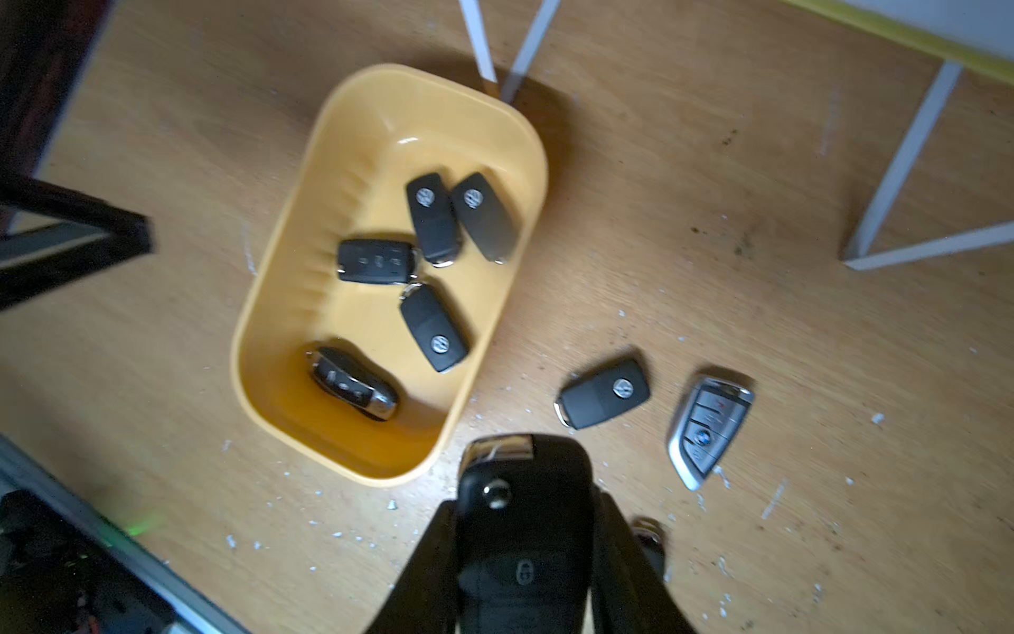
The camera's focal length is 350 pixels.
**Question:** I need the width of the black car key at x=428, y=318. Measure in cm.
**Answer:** about 3.2 cm

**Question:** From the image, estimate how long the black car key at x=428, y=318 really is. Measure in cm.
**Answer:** about 7.0 cm

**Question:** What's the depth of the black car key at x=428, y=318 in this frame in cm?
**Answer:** about 27.2 cm

